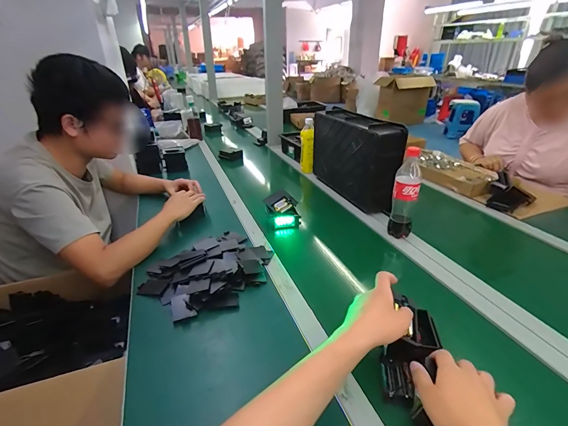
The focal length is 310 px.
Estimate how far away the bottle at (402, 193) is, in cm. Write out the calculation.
Edge pixels: (413, 146), (398, 239)
True size ≈ 24.6 cm
Size in pixels = √((413 - 398)² + (239 - 146)²) = 94 px
Distance = focal length × true size / size in pixels = 310 × 24.6 / 94 = 81.1 cm
